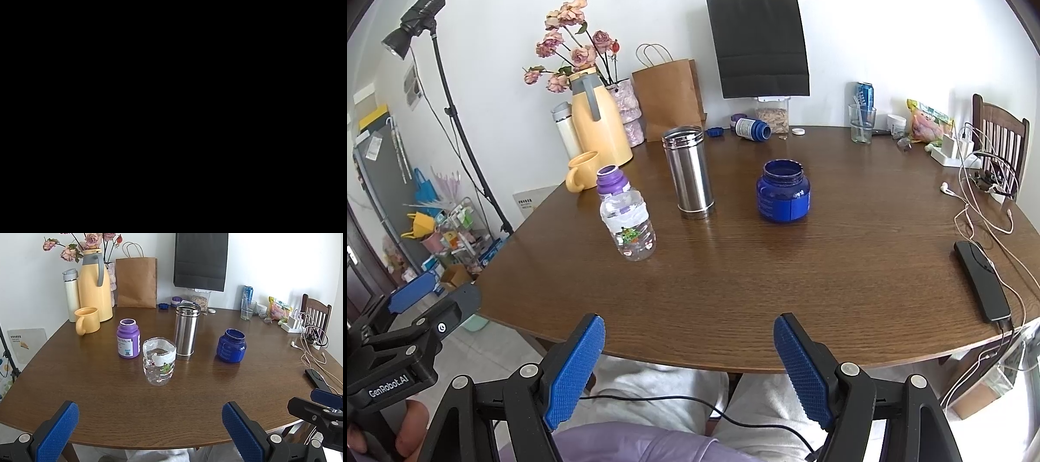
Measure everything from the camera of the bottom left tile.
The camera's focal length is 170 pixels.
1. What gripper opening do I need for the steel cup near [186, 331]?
5.5 centimeters
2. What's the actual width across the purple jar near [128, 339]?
6.1 centimeters
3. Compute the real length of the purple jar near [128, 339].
10.8 centimeters
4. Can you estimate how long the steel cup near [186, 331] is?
15.2 centimeters
